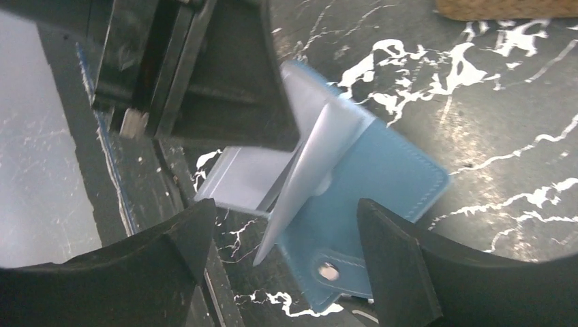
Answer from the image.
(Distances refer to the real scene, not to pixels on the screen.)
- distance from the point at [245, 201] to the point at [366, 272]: 7.7 cm
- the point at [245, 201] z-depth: 17.4 cm
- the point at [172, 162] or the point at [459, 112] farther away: the point at [172, 162]
